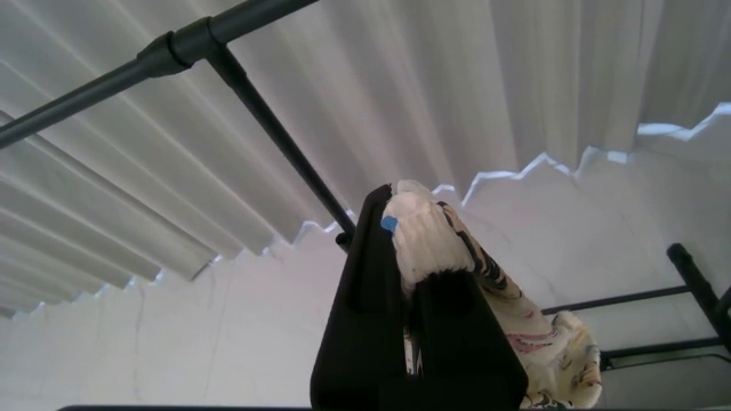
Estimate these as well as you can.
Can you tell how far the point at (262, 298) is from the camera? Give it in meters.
1.569 meters.
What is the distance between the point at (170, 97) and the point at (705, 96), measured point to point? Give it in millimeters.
1646 millimeters.
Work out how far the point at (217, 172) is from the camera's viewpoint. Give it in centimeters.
133.6 centimeters.
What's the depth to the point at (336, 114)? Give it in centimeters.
121.5 centimeters.
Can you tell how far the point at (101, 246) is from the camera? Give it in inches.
64.5 inches.
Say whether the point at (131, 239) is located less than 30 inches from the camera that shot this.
No.
